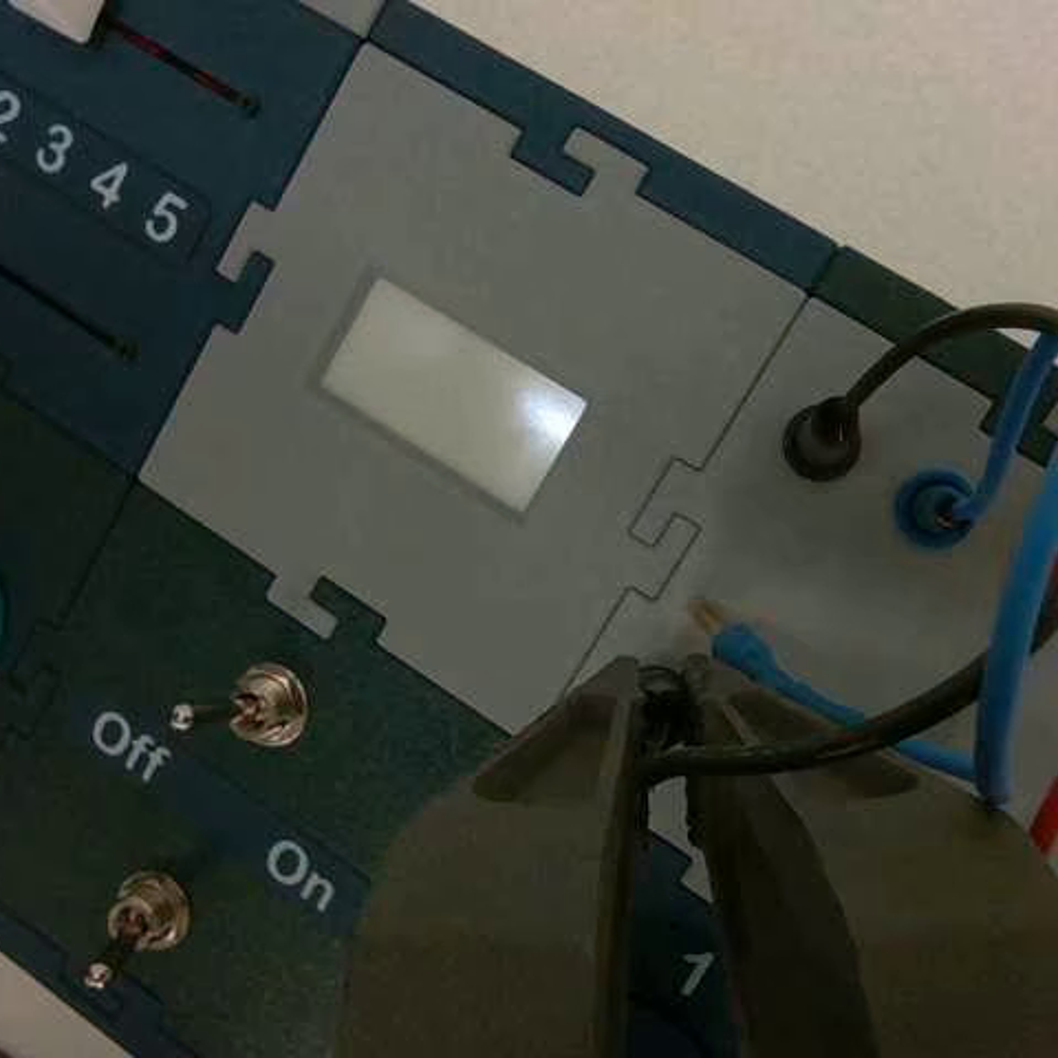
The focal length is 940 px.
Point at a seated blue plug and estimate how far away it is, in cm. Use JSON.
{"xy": [933, 508], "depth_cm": 16.4}
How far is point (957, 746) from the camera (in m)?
0.169
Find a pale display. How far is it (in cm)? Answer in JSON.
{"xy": [457, 397], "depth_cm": 18.3}
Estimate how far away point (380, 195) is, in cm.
18.4
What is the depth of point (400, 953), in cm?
6.9
